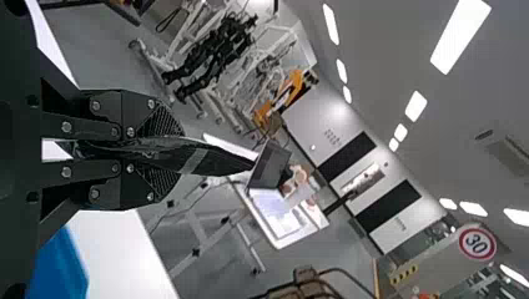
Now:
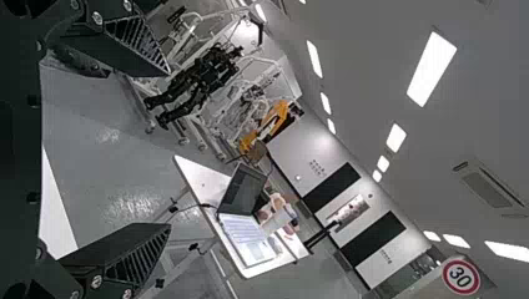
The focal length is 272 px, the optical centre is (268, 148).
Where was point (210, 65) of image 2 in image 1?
[225, 36]
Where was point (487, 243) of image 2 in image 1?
[506, 212]
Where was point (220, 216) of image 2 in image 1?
[250, 191]
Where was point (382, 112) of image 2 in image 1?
[402, 80]
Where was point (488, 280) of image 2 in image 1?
[503, 246]
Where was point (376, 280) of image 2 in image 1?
[389, 246]
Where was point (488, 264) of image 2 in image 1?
[504, 232]
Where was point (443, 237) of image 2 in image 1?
[460, 205]
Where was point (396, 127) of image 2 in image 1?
[416, 95]
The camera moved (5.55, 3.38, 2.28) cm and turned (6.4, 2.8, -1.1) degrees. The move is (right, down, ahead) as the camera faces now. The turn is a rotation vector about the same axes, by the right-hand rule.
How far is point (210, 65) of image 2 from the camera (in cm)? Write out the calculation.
In image 1: (225, 36)
Lens distortion: small
Corrected for the turn = (225, 36) rotated by (-6.4, -2.8, 1.1) degrees = (215, 68)
Disparity in x = 215 - 210 = 5 px, too small to triangulate
Depth: about 314.2 cm
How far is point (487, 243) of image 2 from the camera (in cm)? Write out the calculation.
In image 1: (506, 212)
Lens distortion: small
Corrected for the turn = (506, 212) rotated by (-6.4, -2.8, 1.1) degrees = (489, 246)
Disparity in y = 246 - 243 = 3 px, too small to triangulate
Depth: about 470.5 cm
